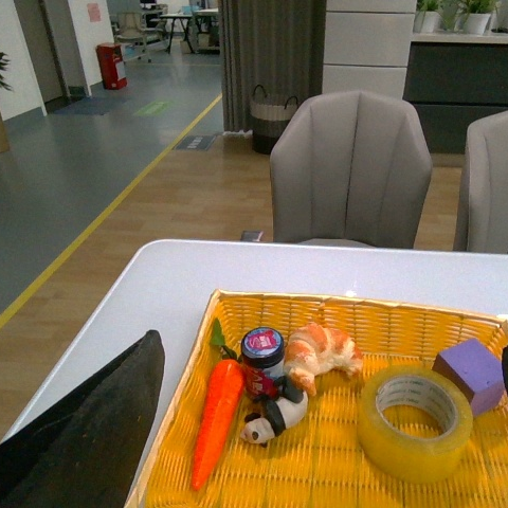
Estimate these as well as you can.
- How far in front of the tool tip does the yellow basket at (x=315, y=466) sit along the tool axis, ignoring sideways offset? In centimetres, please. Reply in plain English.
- Moving straight along its axis, the tool tip reaches the level of the yellow basket at (x=315, y=466) after 18.3 centimetres.
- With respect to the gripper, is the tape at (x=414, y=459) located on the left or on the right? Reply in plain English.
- To grasp the tape at (x=414, y=459), the jaws have to slide right.
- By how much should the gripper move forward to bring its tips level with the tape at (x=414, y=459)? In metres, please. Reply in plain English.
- Measured along the approach axis, the fingertips are short of the tape at (x=414, y=459) by 0.165 metres.
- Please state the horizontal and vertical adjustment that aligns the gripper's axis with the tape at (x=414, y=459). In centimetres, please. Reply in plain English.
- The in-plane displacement from the gripper axis to the tape at (x=414, y=459) amounts to 10.6 centimetres right and 28.4 centimetres down.
